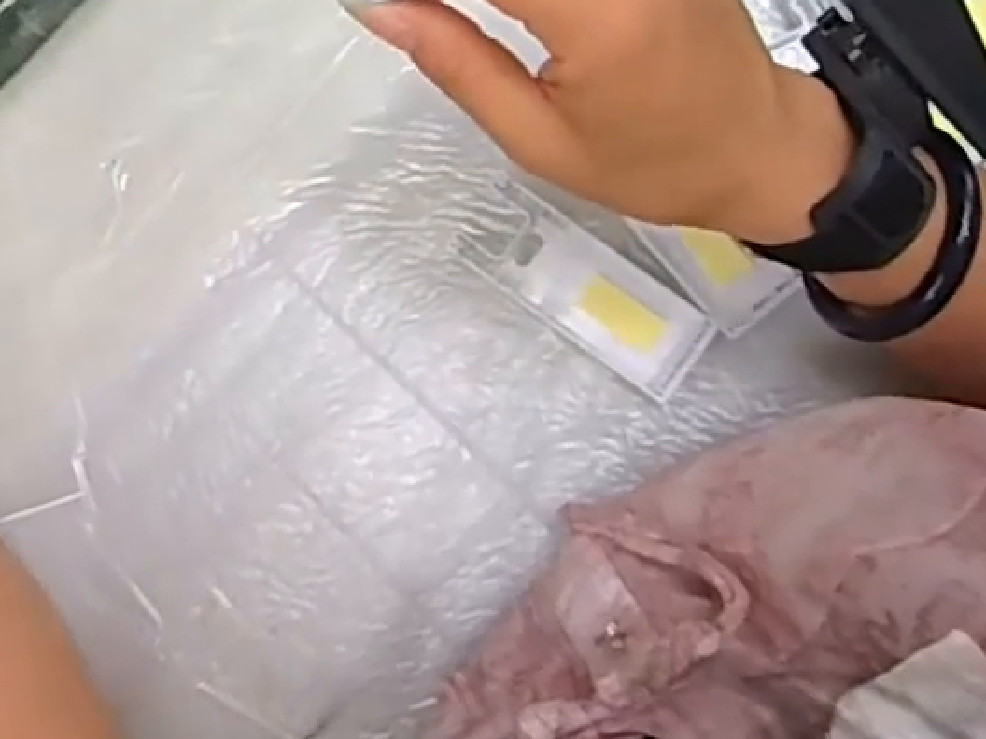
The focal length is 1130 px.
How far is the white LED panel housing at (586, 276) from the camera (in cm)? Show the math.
Opposite edges: (467, 205), (692, 367)
Physical span ~ 11.1 cm
Span in the image = sqrt((692 - 467)**2 + (367 - 205)**2) = 277 px
Distance = focal length * physical span / span in the image = 1130 * 11.1 / 277 = 45.3 cm
